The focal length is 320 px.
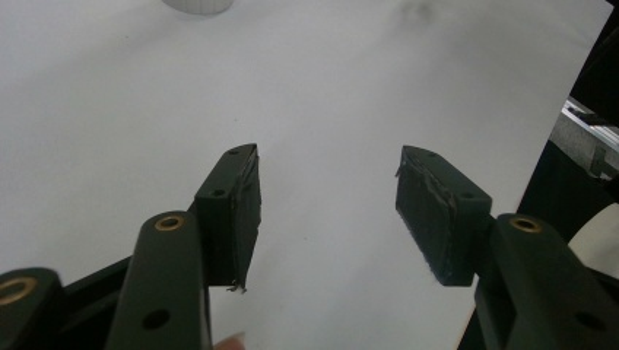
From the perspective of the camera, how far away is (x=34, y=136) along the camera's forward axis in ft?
0.54

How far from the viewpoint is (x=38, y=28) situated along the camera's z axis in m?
0.19

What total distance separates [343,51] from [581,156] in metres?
1.43

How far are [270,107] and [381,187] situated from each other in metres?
0.09

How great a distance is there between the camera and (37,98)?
0.17 meters

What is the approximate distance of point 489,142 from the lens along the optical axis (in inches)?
10.01

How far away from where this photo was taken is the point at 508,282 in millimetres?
62

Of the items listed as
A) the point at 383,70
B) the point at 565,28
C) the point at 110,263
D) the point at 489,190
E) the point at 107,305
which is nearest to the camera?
the point at 107,305

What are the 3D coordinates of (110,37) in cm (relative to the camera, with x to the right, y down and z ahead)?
(-12.9, -8.9, 20.3)

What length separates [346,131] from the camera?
219 millimetres

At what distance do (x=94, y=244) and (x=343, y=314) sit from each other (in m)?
0.13

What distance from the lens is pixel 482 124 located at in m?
0.26

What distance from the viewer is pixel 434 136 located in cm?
24.1

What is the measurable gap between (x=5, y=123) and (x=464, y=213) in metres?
0.22

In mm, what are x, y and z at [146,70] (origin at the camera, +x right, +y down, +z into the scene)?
(-103, -66, 199)

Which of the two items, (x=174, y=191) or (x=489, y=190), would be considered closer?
(x=174, y=191)

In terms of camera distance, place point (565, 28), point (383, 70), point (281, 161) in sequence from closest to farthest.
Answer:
1. point (281, 161)
2. point (383, 70)
3. point (565, 28)

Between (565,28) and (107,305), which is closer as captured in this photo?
(107,305)

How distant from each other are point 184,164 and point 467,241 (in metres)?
0.15

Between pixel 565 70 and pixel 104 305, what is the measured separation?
444 millimetres

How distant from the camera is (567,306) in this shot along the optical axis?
5.2 centimetres

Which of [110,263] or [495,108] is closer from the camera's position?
[110,263]

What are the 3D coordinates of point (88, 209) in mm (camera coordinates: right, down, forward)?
(-109, 17, 155)
